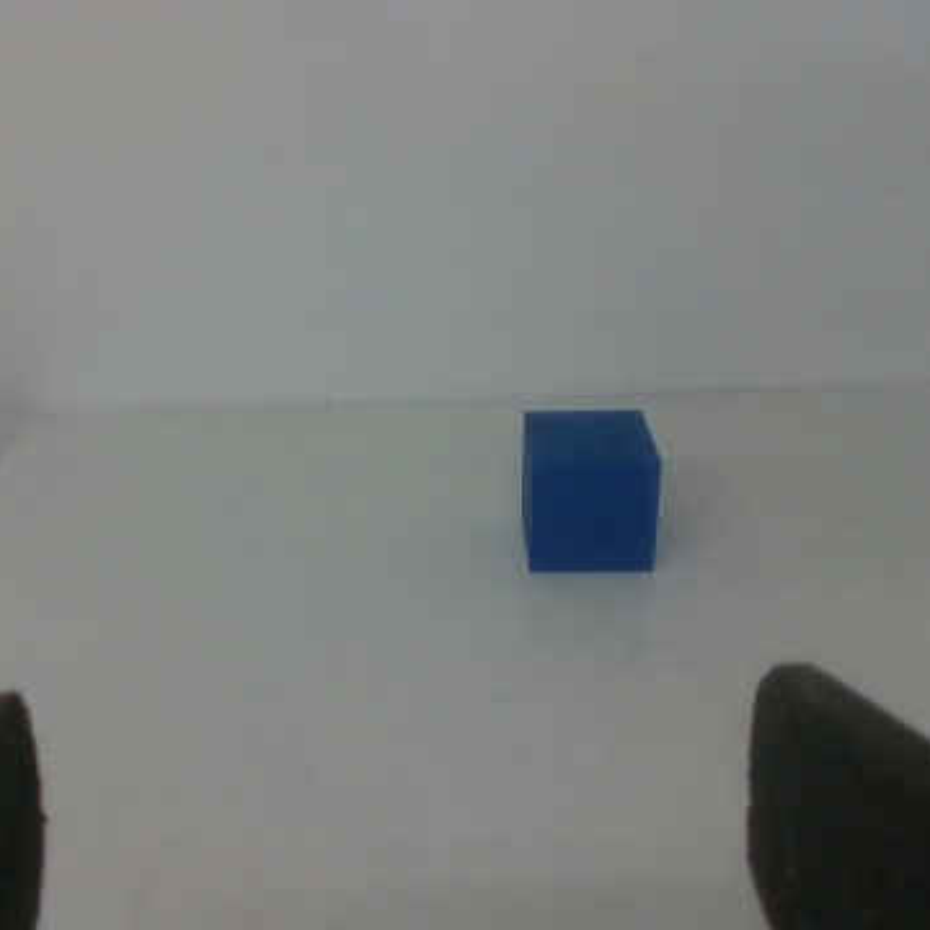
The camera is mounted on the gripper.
<question>State whether the blue cube appears left or right of the gripper.</question>
<answer>right</answer>
<question>The blue cube: still ahead of the fingertips after they advance 0.17 m in the direction they face? (yes/no)</question>
<answer>yes</answer>
